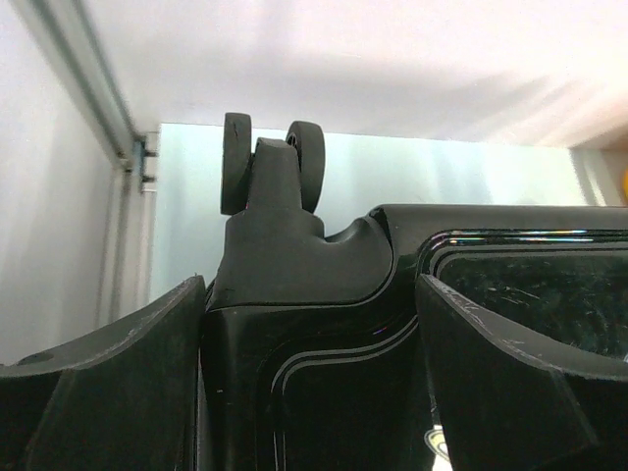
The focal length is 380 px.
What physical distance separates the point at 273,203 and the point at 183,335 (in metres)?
0.061

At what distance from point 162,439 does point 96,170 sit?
0.285 metres

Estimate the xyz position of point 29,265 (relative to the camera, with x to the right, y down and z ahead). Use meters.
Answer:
(-0.185, 0.036, 0.224)

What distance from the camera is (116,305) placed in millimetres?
322

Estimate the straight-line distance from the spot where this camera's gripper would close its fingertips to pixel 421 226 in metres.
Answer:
0.043

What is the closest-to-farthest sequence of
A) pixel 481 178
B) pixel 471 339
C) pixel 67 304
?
pixel 471 339
pixel 67 304
pixel 481 178

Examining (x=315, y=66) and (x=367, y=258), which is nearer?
(x=367, y=258)

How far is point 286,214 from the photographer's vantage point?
150mm

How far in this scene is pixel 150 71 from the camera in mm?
286

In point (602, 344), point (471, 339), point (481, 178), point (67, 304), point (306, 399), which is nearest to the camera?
point (471, 339)

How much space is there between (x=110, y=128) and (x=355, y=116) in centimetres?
22.0

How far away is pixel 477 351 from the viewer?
9.0 centimetres

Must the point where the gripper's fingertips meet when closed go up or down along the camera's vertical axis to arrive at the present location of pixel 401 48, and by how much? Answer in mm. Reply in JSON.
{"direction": "up", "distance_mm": 144}

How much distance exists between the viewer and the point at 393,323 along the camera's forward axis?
138 millimetres

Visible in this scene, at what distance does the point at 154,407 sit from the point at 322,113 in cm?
30.7

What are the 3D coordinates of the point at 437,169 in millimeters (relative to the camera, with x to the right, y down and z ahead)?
(122, -46, 419)

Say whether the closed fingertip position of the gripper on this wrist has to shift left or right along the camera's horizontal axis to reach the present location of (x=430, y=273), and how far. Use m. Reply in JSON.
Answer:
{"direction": "right", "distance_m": 0.042}

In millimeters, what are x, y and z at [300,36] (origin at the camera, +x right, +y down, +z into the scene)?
(-20, -125, 275)

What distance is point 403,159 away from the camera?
0.411m

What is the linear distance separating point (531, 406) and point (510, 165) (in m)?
0.428

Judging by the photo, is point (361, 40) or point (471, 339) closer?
point (471, 339)

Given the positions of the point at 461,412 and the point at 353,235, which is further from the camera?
the point at 353,235

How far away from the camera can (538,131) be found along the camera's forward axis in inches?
17.30

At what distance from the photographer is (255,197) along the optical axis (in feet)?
0.504

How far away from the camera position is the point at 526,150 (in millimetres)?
459

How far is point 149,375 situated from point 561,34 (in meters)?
0.364

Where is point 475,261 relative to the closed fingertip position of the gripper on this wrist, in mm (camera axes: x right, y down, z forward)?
(62, 3, 2)
